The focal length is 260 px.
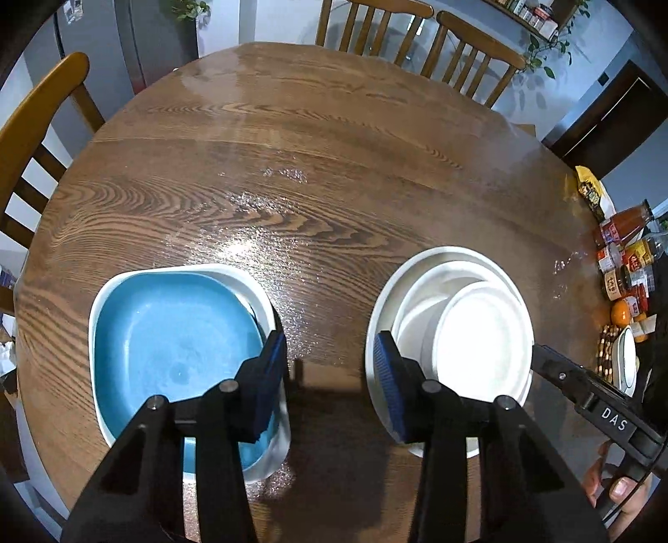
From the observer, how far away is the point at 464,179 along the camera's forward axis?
278mm

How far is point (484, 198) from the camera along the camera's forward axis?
27.5 centimetres

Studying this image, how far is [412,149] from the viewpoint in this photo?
0.275 meters

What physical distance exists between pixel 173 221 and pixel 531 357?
29.9 centimetres

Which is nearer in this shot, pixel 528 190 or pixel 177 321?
pixel 177 321

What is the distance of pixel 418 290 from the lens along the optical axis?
5.58 inches

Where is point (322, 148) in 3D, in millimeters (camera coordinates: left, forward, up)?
(14, 246, 131)

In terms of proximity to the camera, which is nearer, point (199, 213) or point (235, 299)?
point (235, 299)

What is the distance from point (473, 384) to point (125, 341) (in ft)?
0.771

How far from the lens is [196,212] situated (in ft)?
0.642

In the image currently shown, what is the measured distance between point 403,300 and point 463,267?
51 mm

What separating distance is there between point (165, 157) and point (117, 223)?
0.288 ft

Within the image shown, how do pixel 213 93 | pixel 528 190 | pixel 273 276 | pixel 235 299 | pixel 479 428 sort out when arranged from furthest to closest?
pixel 528 190, pixel 213 93, pixel 273 276, pixel 235 299, pixel 479 428

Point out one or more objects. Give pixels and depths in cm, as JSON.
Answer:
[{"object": "blue square plate", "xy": [175, 334], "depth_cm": 14.6}, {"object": "round wooden table", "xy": [313, 166], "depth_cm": 23.5}, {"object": "white square dish", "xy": [267, 301], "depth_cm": 15.4}]

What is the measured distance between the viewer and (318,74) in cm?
30.6

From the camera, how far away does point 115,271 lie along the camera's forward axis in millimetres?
162

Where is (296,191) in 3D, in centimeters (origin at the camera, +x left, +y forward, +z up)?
(3.5, 22.1, 7.3)

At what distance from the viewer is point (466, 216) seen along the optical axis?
0.839 ft
